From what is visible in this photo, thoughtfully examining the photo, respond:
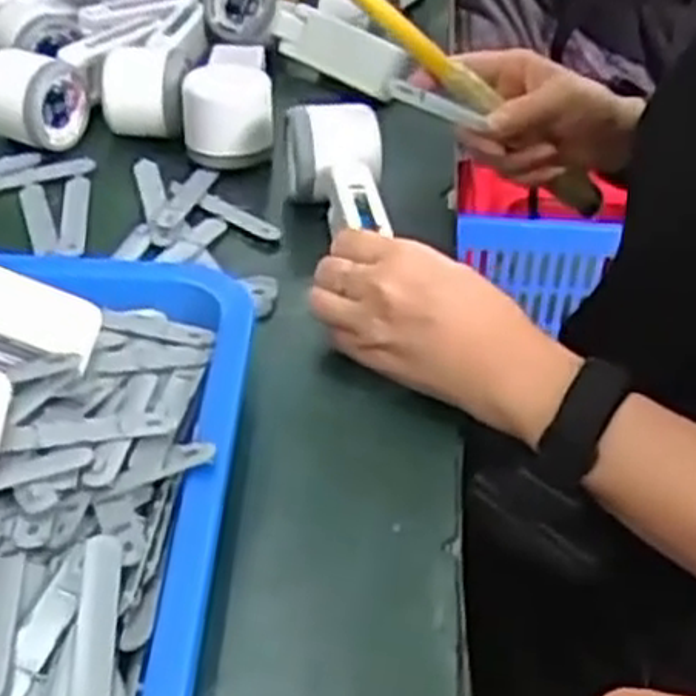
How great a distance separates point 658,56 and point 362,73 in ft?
1.924

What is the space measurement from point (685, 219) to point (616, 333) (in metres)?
0.076

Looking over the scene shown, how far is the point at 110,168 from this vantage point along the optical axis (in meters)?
0.727

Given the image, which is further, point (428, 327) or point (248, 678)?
point (428, 327)

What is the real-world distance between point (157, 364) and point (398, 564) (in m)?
0.161

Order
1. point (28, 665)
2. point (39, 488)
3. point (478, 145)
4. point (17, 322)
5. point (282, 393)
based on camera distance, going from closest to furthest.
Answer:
point (28, 665), point (39, 488), point (17, 322), point (282, 393), point (478, 145)

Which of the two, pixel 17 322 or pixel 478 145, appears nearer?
pixel 17 322

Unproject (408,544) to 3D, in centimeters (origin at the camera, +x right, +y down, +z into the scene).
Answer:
(2.8, 9.0, 47.4)

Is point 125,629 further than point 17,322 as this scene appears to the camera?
No

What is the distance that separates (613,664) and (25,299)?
1.229ft

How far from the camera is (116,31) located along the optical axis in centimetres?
81.8

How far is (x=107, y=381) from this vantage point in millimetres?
508

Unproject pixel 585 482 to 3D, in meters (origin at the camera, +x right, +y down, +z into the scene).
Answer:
(0.111, 0.063, 0.489)

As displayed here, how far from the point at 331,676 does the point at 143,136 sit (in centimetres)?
45.9

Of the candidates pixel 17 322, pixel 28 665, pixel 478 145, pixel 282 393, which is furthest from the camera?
pixel 478 145

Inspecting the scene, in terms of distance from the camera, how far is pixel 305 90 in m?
0.862

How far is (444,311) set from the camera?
514 mm

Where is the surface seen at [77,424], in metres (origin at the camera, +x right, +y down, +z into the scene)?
(-0.122, 0.035, 0.473)

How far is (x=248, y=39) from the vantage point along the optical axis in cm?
85.4

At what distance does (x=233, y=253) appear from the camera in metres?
0.656

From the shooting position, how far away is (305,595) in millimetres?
455

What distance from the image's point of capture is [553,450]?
1.630 ft

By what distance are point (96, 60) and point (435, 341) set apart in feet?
1.306
